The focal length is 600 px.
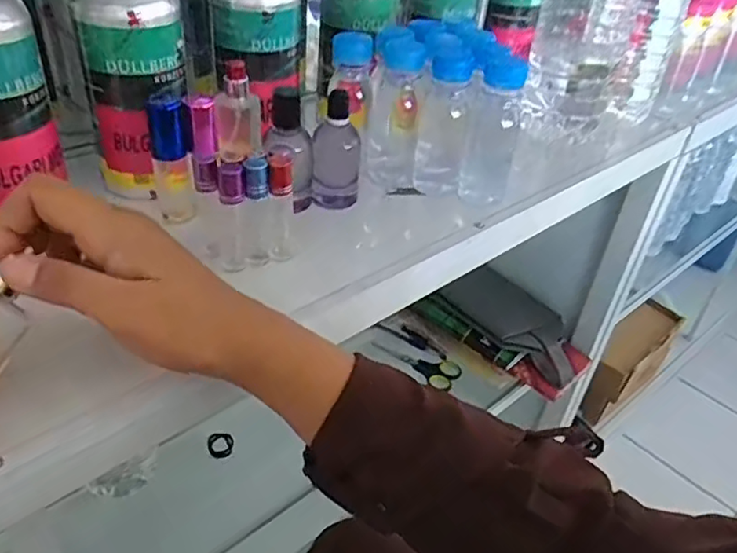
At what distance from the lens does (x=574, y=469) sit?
337 millimetres

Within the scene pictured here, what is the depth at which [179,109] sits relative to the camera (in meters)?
0.411

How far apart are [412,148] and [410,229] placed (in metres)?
0.079

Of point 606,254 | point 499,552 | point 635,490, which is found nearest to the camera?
point 499,552

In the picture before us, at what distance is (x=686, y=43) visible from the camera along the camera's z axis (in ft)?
3.209

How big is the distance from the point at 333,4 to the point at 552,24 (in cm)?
21.2

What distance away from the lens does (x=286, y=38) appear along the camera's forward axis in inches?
18.89

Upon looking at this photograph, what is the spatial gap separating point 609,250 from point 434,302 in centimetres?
25.3

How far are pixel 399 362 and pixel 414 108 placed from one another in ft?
1.510

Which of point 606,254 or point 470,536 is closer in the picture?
point 470,536

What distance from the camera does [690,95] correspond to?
3.656 ft

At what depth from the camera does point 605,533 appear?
0.302 meters

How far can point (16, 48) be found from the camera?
36.7 cm

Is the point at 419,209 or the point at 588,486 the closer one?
the point at 588,486

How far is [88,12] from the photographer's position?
1.294ft

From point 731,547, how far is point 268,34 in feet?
1.432

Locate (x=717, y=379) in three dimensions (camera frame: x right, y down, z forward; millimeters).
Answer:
(939, 275, 1619)

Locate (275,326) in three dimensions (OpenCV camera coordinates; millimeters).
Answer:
(-51, 27, 328)

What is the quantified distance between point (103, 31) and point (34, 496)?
0.498 metres

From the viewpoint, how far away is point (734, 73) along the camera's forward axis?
119.4cm

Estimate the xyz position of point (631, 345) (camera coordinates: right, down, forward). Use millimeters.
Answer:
(593, 155, 1358)

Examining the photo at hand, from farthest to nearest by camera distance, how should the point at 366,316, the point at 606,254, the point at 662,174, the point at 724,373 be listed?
1. the point at 724,373
2. the point at 606,254
3. the point at 662,174
4. the point at 366,316

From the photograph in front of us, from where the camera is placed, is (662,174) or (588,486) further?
(662,174)
